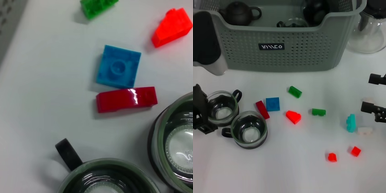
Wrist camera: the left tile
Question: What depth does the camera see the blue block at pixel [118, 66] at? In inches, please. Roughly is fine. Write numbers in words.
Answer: nine inches

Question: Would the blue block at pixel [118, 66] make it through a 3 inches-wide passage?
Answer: yep

